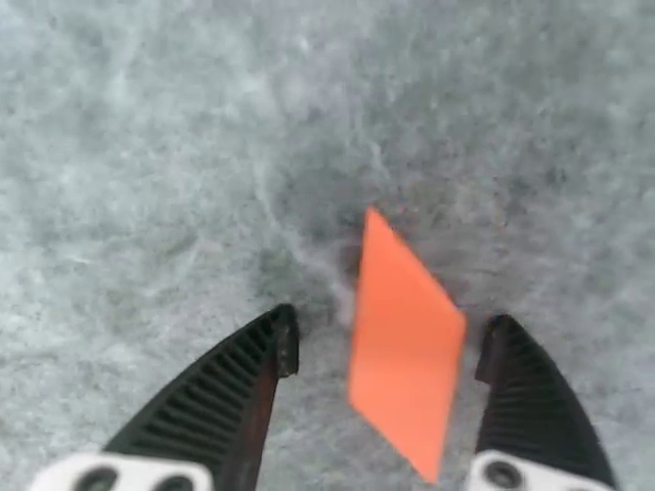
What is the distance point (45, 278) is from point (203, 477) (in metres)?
0.071

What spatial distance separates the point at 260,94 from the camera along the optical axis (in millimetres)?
99

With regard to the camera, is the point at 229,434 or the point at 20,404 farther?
the point at 20,404

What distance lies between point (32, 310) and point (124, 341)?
24 mm

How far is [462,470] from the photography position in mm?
131

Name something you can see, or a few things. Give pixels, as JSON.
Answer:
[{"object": "orange parallelogram", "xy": [405, 383]}]

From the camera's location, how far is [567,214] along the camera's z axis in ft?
0.354

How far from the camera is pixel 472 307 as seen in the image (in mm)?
115

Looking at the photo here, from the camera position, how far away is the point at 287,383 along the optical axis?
122mm

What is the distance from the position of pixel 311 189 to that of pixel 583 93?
62 mm

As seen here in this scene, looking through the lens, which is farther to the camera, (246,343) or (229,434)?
(246,343)

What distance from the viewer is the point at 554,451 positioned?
3.10 inches

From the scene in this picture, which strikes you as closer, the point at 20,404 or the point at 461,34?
the point at 461,34

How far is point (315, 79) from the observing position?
98 mm

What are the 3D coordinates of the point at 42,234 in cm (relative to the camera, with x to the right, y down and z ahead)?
(-7.0, -0.3, 11.0)

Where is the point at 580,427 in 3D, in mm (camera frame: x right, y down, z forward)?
(44, 33, 83)

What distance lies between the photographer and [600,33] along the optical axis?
0.311 feet

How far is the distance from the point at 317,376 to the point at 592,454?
65 mm
